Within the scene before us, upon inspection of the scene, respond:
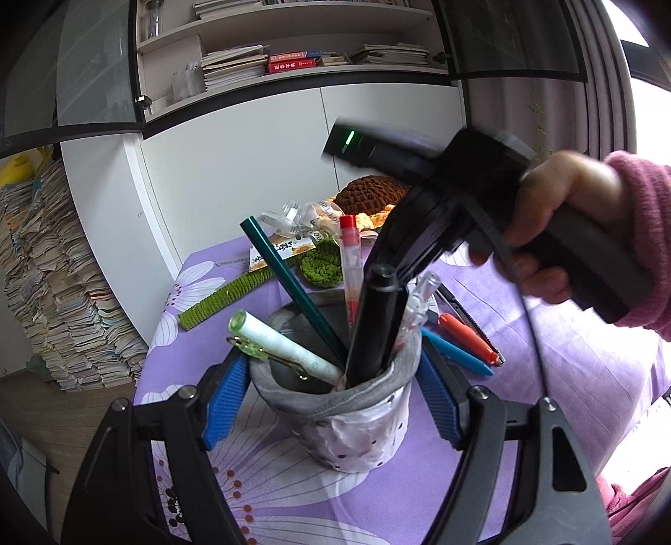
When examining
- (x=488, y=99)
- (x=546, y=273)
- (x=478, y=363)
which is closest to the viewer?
(x=546, y=273)

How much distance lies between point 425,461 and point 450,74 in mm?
1045

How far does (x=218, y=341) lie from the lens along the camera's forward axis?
248 mm

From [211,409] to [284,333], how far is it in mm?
53

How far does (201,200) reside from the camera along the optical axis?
61.4cm

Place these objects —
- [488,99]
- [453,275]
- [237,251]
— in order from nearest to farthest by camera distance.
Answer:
[453,275]
[237,251]
[488,99]

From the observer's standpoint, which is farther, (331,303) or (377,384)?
(331,303)

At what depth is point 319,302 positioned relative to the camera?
12.5 centimetres

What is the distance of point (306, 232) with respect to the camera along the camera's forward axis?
0.35m

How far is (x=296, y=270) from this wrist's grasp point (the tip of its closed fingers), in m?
0.22

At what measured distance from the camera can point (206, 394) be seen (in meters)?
0.07

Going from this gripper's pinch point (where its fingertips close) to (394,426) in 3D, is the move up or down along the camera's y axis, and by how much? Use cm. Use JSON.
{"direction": "down", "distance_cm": 3.6}

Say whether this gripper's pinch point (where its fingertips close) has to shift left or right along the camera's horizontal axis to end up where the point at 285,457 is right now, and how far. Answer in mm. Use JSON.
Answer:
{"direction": "left", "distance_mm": 35}

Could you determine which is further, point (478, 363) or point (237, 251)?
point (237, 251)

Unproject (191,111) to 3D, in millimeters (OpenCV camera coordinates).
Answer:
(-390, -434, 506)

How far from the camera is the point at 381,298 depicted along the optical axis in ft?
0.22

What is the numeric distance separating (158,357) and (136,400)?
63mm

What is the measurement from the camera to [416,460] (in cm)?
12.5

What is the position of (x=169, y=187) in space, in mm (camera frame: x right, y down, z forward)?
(-456, -234, 563)

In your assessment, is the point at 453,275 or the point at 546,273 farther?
the point at 453,275

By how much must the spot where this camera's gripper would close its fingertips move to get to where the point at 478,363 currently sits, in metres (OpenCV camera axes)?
(0.111, 0.036, 0.041)

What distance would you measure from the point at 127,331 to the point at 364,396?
3.357ft

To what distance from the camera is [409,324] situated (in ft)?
0.27

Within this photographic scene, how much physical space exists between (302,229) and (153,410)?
1.029 feet

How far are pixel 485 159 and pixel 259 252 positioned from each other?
4.15 inches

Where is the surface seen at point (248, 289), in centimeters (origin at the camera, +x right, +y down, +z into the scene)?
(-11.3, 2.1, 31.4)

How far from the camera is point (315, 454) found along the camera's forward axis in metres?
0.11
